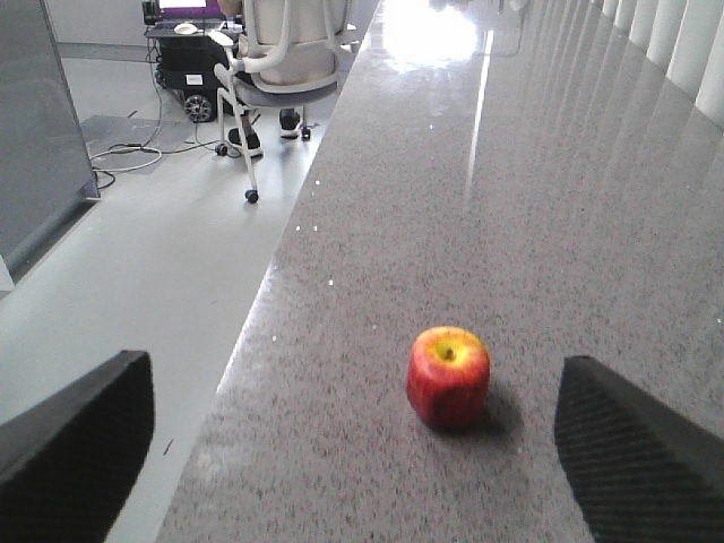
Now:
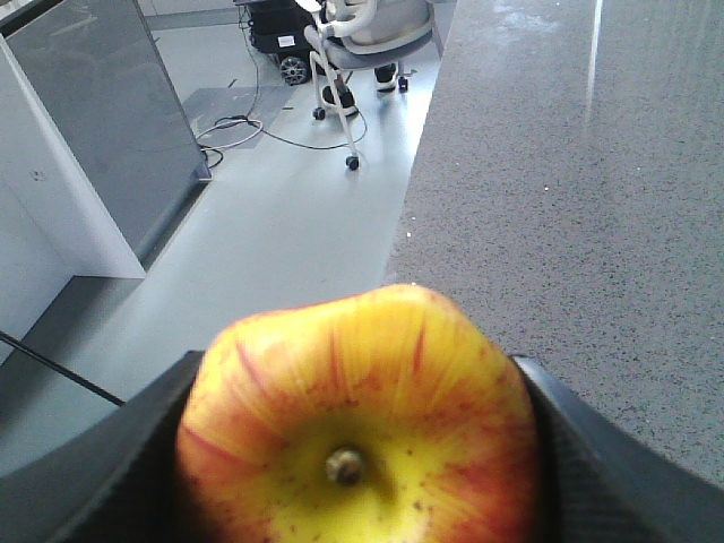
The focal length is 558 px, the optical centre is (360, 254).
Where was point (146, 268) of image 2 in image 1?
[15, 281]
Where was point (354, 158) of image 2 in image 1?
[254, 192]
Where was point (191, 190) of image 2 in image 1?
[76, 208]
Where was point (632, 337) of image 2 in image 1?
[499, 273]
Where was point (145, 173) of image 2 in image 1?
[27, 180]
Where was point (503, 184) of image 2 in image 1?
[398, 167]
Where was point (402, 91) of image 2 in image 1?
[304, 139]
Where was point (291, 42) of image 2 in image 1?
[199, 81]
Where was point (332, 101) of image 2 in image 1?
[237, 142]
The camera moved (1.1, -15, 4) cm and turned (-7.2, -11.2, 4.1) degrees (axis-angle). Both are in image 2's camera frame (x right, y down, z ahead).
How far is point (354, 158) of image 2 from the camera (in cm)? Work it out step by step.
In image 1: (254, 192)
Lens distortion: small
With the camera's turn undone = (254, 192) rotated by (7.2, 11.2, -4.1) degrees = (357, 125)
Disparity in y = 125 - 158 = -33 px
Pixels from centre = 125 - 254 = -129 px
Depth = (focal length * move down - pixels from centre * move ahead) / disparity = (558 * (-15) - (-129) * 4) / (-33) = (-8370 - (-516)) / (-33) = -7854 / (-33) = 238.0 cm
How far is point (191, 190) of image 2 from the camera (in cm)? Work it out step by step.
In image 1: (76, 208)
Lens distortion: small
With the camera's turn undone = (76, 208) rotated by (7.2, 11.2, -4.1) degrees = (194, 158)
Disparity in y = 158 - 190 = -32 px
Pixels from centre = 158 - 254 = -96 px
Depth = (focal length * move down - pixels from centre * move ahead) / disparity = (558 * (-15) - (-96) * 4) / (-32) = (-8370 - (-384)) / (-32) = -7986 / (-32) = 249.6 cm
